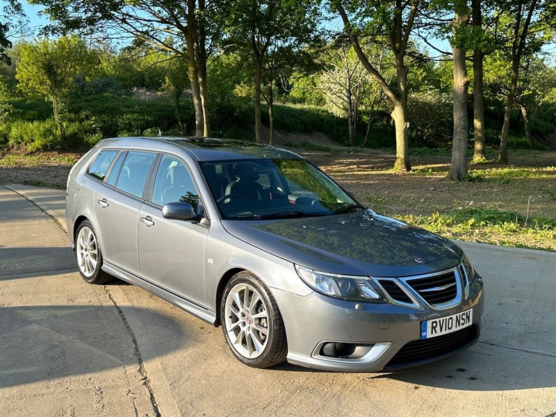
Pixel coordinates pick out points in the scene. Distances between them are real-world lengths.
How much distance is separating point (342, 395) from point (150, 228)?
222 centimetres

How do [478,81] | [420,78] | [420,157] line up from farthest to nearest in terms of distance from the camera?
[420,78]
[420,157]
[478,81]

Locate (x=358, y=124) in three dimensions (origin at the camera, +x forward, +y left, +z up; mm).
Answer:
(47062, -6938, 7236)

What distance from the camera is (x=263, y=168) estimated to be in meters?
4.97

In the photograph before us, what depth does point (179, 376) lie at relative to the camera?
3758 millimetres

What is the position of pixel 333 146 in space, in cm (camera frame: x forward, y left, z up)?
(3972, -405, 450)

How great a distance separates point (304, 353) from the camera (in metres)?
3.51

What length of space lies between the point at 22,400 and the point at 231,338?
4.60ft

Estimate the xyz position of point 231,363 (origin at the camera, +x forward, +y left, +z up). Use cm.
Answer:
(394, 34, -111)

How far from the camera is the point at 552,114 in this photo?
58062 mm

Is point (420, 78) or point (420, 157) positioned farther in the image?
point (420, 78)

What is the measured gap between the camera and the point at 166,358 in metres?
4.04

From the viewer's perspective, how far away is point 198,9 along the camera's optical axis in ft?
59.9

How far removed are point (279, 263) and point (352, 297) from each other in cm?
54

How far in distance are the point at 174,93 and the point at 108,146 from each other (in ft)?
82.1

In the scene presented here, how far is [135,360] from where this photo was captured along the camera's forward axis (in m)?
4.02

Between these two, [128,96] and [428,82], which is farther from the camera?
[428,82]

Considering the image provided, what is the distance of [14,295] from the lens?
5.41 m

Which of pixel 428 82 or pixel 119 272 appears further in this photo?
pixel 428 82

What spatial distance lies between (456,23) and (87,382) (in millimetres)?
15145

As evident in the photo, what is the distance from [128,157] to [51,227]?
13.0 ft

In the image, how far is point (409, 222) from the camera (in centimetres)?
902

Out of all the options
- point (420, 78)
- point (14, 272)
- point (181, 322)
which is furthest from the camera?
point (420, 78)
